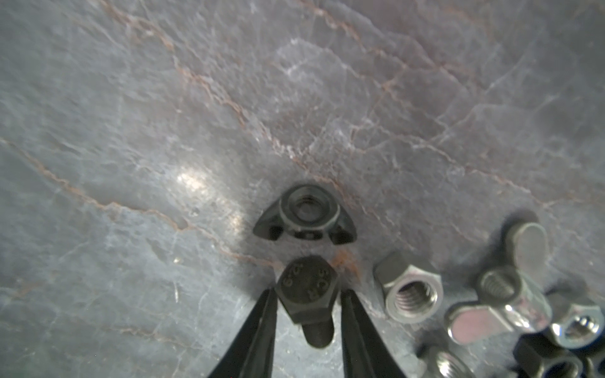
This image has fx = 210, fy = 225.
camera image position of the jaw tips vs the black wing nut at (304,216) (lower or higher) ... Lower
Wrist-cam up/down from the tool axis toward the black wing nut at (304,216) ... Up
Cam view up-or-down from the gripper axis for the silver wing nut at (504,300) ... Up
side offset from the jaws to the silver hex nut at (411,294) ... Right by 44 mm
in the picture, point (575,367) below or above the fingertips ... Below
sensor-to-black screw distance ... 79 mm
